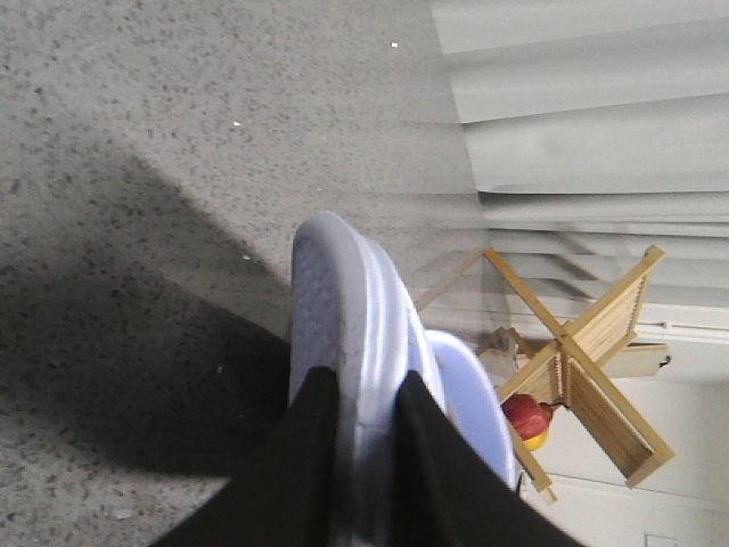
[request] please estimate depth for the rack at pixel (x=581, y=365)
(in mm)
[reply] ~838 mm.
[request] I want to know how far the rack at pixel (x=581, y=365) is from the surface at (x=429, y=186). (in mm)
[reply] ~425 mm.
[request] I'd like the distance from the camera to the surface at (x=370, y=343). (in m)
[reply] ~0.10 m.
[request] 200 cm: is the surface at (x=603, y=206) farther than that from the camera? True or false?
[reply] False.
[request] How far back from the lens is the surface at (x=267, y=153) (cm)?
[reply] ~28 cm.
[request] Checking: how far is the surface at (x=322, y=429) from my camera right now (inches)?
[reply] ~3 in.
